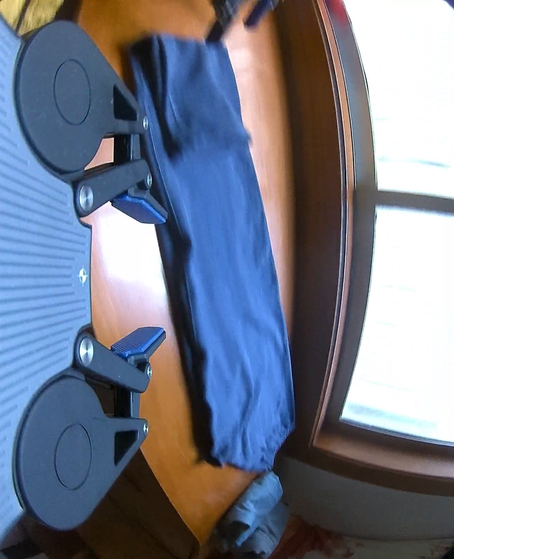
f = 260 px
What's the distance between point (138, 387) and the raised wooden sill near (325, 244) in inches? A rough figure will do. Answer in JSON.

{"answer_in": 17}

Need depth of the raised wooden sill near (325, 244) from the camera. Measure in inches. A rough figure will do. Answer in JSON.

{"answer_in": 17}

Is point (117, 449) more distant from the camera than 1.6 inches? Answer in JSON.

{"answer": true}

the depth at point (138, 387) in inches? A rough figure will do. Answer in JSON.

{"answer_in": 3}

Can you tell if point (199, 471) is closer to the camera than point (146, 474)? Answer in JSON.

{"answer": false}

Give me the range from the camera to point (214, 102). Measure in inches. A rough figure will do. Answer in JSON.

{"answer_in": 8}

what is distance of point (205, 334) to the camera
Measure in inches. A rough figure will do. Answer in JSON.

{"answer_in": 10}

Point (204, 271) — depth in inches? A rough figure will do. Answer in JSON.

{"answer_in": 10}

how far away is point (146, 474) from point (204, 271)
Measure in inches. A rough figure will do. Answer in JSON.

{"answer_in": 10}

